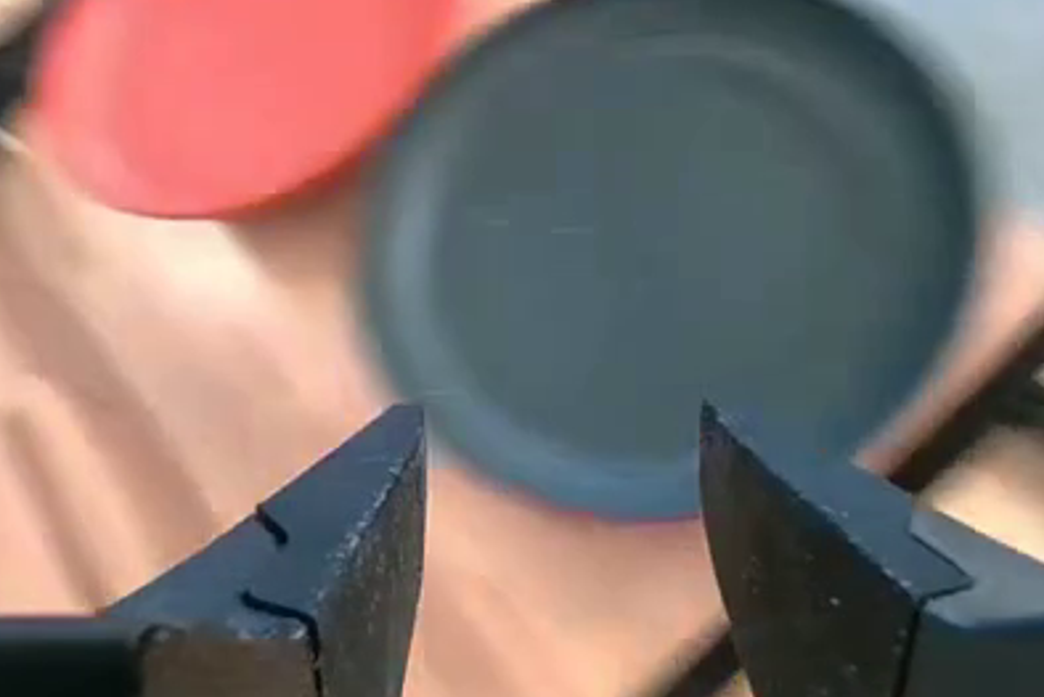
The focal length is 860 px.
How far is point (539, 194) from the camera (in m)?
0.304
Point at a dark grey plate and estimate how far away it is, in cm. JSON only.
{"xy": [674, 208], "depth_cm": 28.6}
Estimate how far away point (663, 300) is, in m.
0.274
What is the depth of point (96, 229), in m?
0.580
